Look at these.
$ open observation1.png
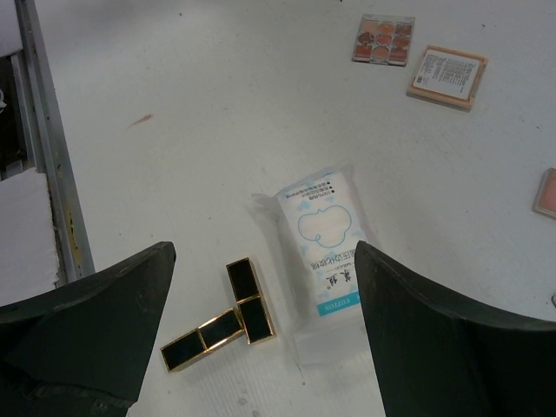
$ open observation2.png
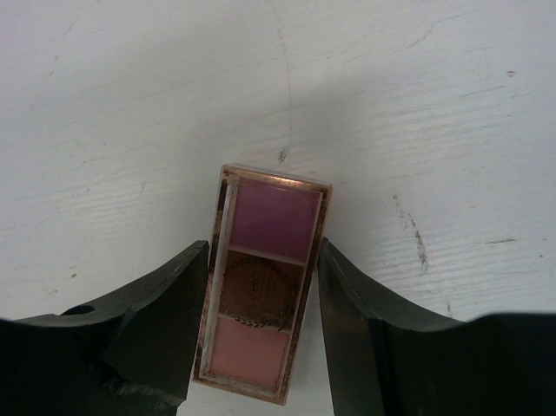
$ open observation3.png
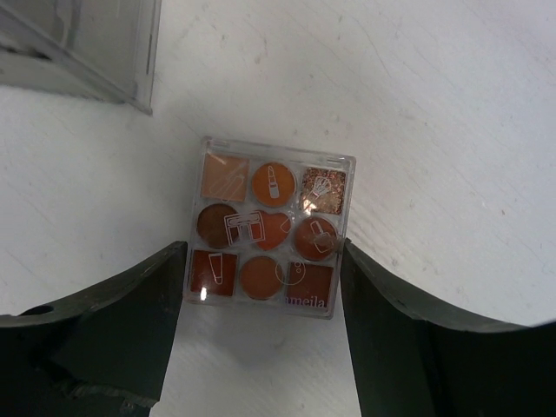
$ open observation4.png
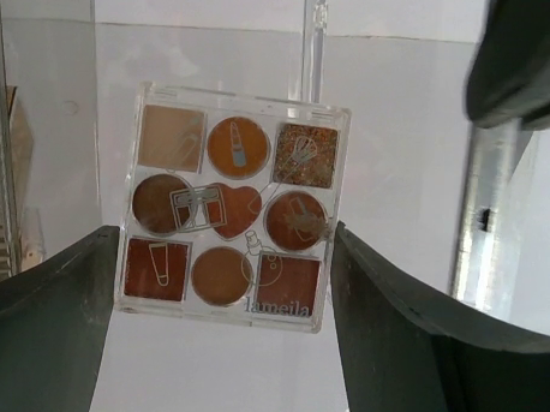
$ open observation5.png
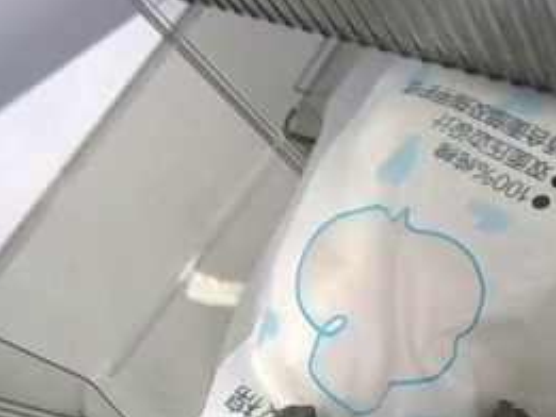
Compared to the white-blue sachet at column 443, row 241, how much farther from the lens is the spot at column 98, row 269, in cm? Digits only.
8.7
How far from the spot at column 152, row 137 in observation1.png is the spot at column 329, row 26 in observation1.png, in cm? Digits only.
27.1
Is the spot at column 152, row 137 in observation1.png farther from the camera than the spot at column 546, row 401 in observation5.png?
yes
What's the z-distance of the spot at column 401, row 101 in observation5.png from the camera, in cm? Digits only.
15.7
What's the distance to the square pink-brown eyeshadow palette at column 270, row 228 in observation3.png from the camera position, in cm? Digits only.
14.1
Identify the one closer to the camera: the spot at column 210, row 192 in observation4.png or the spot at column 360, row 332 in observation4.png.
spot at column 360, row 332 in observation4.png
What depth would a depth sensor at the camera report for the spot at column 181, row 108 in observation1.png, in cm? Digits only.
43.0
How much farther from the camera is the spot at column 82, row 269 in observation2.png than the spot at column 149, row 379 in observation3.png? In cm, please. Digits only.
6.5
